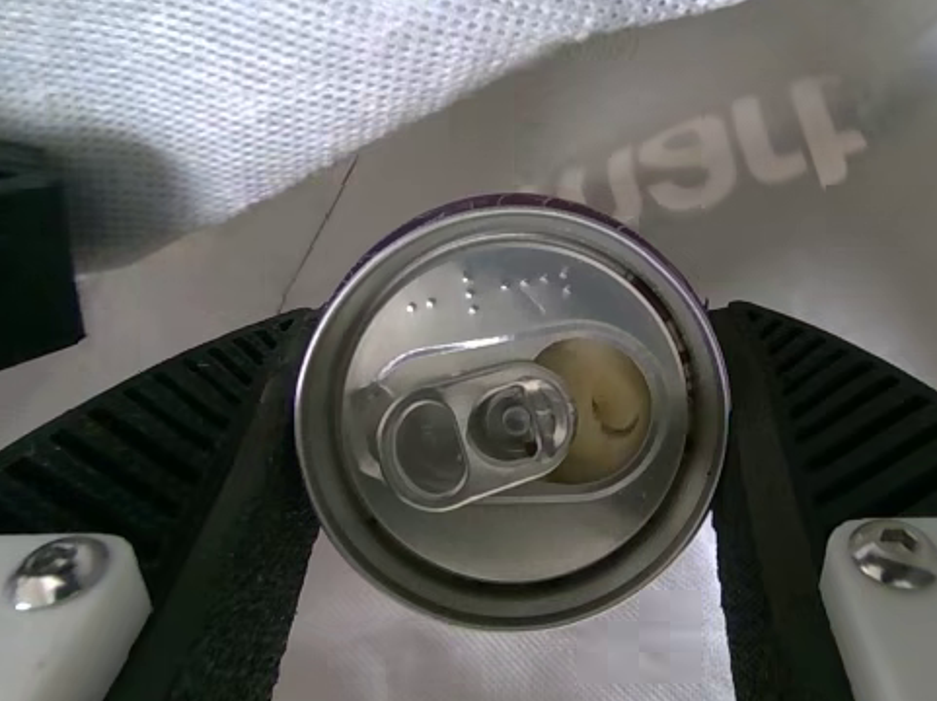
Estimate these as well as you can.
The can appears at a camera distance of 0.097m.
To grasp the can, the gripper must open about 0.054m.
